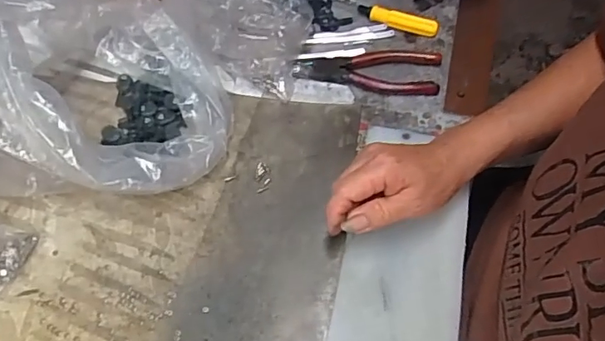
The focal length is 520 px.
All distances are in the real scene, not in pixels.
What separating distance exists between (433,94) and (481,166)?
109mm

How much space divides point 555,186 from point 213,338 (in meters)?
0.27

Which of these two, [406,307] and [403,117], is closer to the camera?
[406,307]

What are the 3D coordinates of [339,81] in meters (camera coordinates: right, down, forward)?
(0.036, -0.085, 0.500)

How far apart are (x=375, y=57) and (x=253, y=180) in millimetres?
170

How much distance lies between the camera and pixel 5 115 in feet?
1.33

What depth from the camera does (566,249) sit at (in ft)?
0.93

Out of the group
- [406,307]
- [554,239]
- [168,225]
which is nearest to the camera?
[554,239]

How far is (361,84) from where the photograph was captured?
1.622 feet

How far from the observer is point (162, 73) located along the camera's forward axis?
0.50m

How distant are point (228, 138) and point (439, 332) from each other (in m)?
0.24

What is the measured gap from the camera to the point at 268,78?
49.4 cm

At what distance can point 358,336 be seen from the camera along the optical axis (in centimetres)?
38.9

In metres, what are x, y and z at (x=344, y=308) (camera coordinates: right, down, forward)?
(0.032, 0.106, 0.401)

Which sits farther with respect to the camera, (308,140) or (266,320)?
(308,140)

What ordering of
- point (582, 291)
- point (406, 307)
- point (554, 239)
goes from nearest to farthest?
point (582, 291) → point (554, 239) → point (406, 307)

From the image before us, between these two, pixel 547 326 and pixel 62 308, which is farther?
pixel 62 308

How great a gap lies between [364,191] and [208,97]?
0.18m

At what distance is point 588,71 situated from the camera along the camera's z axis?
1.313ft

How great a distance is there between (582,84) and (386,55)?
0.575ft

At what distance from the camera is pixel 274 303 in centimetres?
41.1

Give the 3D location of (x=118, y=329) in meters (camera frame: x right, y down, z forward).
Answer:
(-0.145, 0.125, 0.410)

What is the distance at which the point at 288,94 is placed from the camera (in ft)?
1.66
